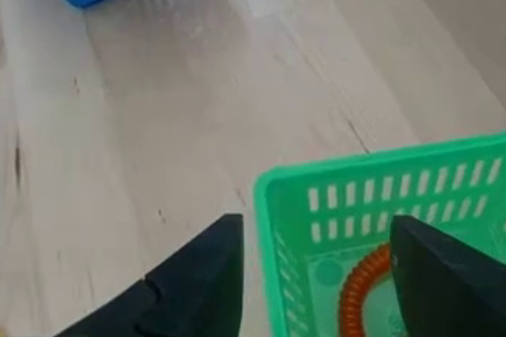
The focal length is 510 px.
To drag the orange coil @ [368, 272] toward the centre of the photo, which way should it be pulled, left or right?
left

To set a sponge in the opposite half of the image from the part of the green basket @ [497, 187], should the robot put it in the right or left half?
left

